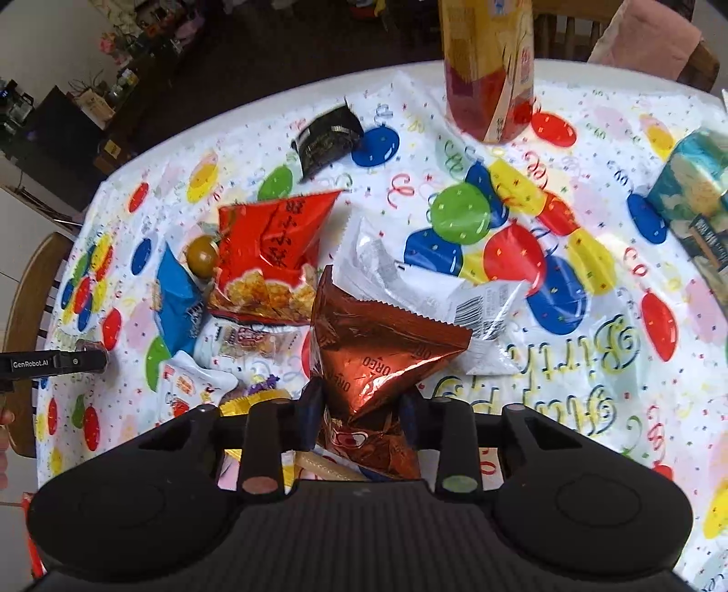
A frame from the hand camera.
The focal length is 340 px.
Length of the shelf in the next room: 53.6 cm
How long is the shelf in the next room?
53.6 cm
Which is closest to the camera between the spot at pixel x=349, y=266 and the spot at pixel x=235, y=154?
The spot at pixel x=349, y=266
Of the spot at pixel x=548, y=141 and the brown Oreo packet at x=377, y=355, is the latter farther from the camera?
No
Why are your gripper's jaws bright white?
They aren't white; they're black.
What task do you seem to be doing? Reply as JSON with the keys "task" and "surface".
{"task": "picking up a snack packet from a group of items", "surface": "table with a patterned cloth"}
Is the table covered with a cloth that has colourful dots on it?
Yes, the tablecloth has dots in several bright colours.
